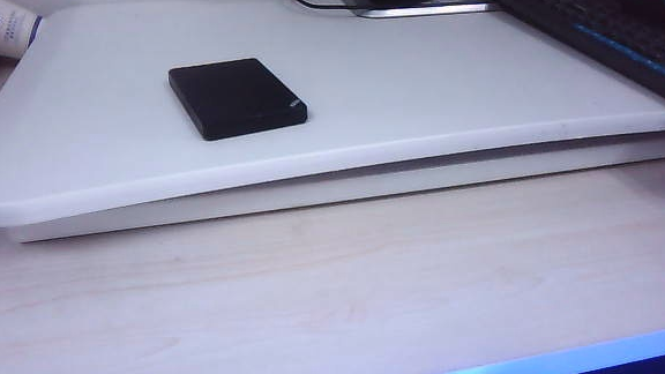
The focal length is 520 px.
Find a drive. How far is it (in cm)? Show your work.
Position in the image: (237, 98)
Endpoints: (182, 106), (287, 87)
Span in pixels = √((287 − 182)² + (106 − 87)²) = 107 px
True span ≈ 8.2 cm
Distance = focal length × true span ÷ span in pixels = 520 × 8.2 ÷ 107 = 39.9 cm
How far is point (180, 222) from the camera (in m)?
0.375
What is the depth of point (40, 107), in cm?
41.4
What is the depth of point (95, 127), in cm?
38.7
